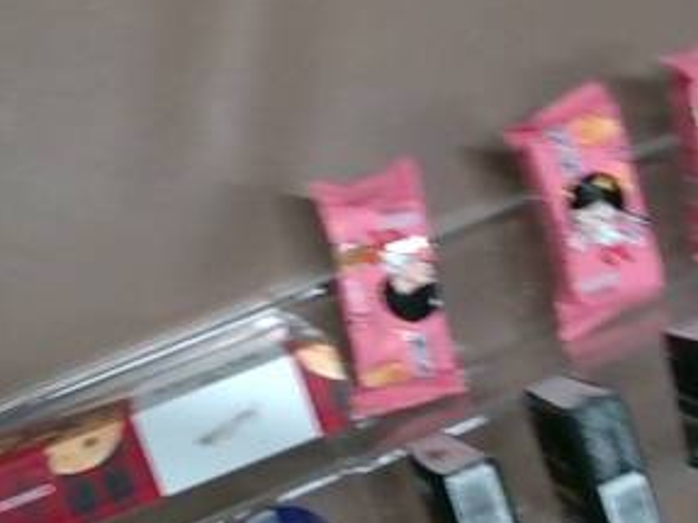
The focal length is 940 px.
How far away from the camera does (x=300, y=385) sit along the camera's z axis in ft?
1.35

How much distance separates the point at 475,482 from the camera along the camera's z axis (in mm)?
395

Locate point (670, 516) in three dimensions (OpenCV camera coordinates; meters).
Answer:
(0.192, 0.154, 0.570)

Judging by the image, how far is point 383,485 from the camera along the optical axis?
50.9 cm

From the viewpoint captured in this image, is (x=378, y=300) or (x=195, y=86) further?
(x=195, y=86)

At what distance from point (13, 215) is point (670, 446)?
399mm

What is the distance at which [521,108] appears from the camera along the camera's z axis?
552 millimetres

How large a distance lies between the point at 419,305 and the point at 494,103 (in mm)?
145

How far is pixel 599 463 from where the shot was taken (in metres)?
0.41

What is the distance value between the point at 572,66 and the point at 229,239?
223 mm

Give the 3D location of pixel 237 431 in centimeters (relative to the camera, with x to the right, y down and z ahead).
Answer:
(-5.0, 7.5, 40.7)

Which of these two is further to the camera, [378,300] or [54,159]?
[54,159]

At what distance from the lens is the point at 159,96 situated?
511 mm

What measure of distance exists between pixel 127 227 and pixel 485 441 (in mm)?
228

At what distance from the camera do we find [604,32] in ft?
1.85

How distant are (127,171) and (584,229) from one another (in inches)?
9.59

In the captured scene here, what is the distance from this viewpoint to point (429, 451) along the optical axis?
42.1 centimetres

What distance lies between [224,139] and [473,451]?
222 mm

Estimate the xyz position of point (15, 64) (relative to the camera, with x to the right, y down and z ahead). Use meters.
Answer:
(-0.179, -0.106, 0.496)

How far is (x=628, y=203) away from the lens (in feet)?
1.62
